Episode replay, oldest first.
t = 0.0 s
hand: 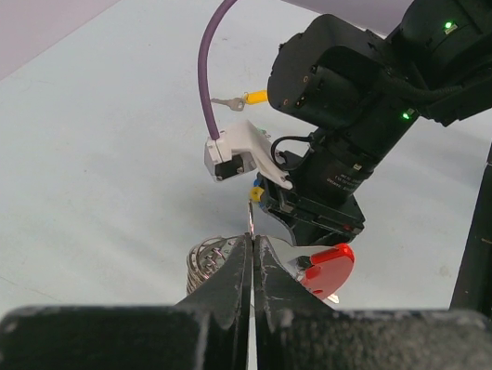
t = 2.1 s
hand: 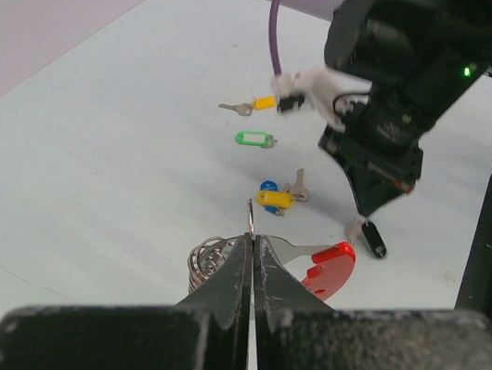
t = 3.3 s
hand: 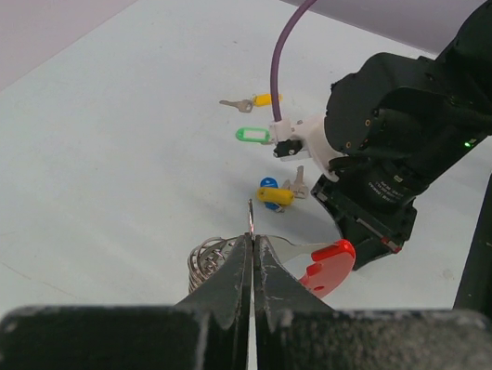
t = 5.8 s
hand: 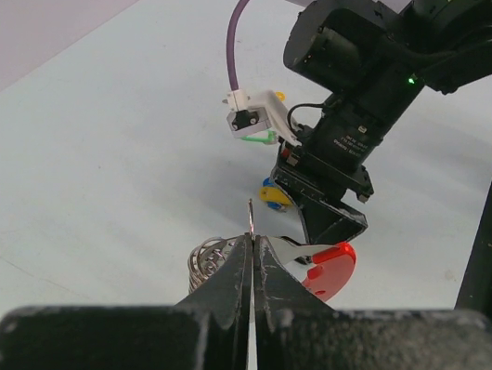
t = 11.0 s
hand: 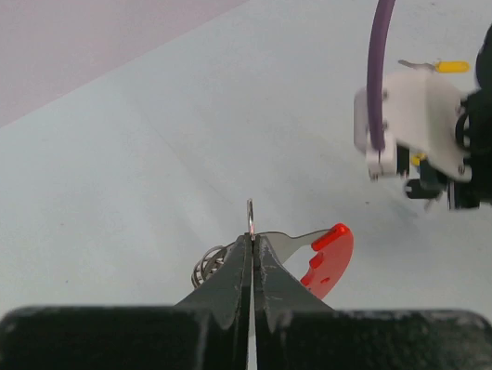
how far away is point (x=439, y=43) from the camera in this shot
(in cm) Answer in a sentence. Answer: The z-distance from the camera to point (x=439, y=43) is 55.0 centimetres.
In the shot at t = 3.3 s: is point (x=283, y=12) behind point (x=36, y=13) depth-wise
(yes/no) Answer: Yes.
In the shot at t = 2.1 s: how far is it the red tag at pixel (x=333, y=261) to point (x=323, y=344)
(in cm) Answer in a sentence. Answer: The Euclidean distance from the red tag at pixel (x=333, y=261) to point (x=323, y=344) measures 16.4 centimetres.
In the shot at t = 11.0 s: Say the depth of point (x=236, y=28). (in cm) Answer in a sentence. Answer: The picture puts point (x=236, y=28) at a depth of 63.7 centimetres.
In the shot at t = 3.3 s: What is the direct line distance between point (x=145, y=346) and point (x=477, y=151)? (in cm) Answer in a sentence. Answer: From point (x=145, y=346) to point (x=477, y=151) it is 60.2 centimetres.
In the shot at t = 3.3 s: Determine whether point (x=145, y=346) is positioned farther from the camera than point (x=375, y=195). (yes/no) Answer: No.
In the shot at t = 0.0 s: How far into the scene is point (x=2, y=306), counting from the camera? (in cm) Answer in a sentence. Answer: The camera is separated from point (x=2, y=306) by 37.3 centimetres.
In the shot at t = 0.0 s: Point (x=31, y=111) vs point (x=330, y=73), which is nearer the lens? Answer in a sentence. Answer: Of point (x=31, y=111) and point (x=330, y=73), the lower depth value goes to point (x=330, y=73).
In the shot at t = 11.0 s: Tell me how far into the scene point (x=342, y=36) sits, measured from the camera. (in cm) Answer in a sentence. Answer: Along the camera's viewing axis, point (x=342, y=36) is 59.0 centimetres out.
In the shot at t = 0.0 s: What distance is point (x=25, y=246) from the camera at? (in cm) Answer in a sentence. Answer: Seen from the camera, point (x=25, y=246) lies at a depth of 41.2 centimetres.
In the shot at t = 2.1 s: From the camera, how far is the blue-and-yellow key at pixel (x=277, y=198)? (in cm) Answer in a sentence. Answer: The blue-and-yellow key at pixel (x=277, y=198) is at a depth of 46.0 centimetres.
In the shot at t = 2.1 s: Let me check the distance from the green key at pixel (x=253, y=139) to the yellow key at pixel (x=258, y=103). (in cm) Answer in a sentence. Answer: The yellow key at pixel (x=258, y=103) lies at a distance from the green key at pixel (x=253, y=139) of about 7.5 centimetres.
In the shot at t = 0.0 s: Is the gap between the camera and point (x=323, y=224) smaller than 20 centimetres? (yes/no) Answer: No.
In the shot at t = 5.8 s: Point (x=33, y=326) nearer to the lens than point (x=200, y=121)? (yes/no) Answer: Yes.
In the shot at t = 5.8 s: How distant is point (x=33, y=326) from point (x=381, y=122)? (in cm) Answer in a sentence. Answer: A straight line from point (x=381, y=122) to point (x=33, y=326) would be 30.9 centimetres long.
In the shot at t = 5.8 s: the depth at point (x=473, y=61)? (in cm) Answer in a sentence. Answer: The z-distance from the camera to point (x=473, y=61) is 24.5 centimetres.
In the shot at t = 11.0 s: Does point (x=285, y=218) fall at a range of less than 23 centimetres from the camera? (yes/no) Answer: No.
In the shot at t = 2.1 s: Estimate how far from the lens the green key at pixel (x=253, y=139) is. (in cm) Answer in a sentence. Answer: The estimated depth of the green key at pixel (x=253, y=139) from the camera is 52.3 centimetres.
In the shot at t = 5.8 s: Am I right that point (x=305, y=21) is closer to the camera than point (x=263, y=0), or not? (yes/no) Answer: Yes.
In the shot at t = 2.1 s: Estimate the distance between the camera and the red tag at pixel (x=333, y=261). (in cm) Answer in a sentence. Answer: In camera coordinates, the red tag at pixel (x=333, y=261) has a depth of 18.9 centimetres.
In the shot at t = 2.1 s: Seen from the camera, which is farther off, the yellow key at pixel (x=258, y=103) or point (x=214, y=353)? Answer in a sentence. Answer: For the yellow key at pixel (x=258, y=103) versus point (x=214, y=353), the deeper object is the yellow key at pixel (x=258, y=103).
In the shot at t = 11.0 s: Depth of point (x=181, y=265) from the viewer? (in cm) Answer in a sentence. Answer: The picture puts point (x=181, y=265) at a depth of 41.0 centimetres.
